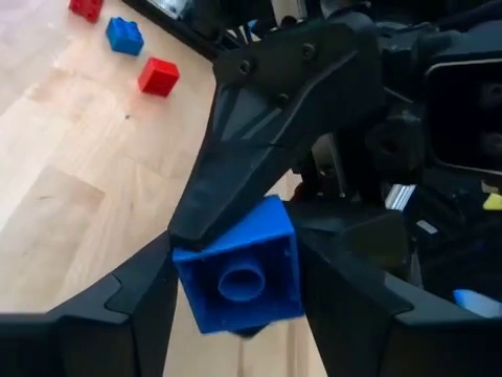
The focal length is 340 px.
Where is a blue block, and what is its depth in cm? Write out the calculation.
Location: (238, 276)
Opposite edges: (186, 293), (297, 251)
Size in the image = sqrt((297 - 186)**2 + (293 - 251)**2) = 119 px
True size ~ 3.2 cm
Depth = focal length * true size / size in the image = 340 * 3.2 / 119 = 9.1 cm
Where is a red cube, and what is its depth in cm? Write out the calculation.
Location: (160, 74)
Opposite edges: (151, 93), (166, 62)
Size in the image = sqrt((166 - 151)**2 + (93 - 62)**2) = 34 px
True size ~ 3.6 cm
Depth = focal length * true size / size in the image = 340 * 3.6 / 34 = 36.0 cm
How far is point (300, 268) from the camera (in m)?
0.10
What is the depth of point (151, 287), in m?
0.07
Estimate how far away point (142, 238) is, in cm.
26.7
